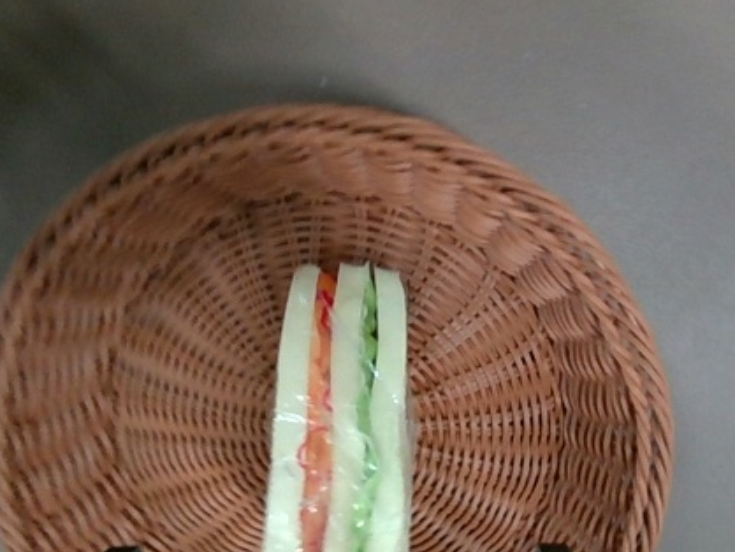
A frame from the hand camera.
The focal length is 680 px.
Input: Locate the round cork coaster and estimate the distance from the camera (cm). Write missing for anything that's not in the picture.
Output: missing
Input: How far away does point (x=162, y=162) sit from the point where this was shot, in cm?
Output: 26.6
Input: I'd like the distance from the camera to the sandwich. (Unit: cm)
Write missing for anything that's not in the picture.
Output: 24.7
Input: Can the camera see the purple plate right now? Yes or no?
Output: No
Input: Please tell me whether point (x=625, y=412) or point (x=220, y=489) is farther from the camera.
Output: point (x=220, y=489)
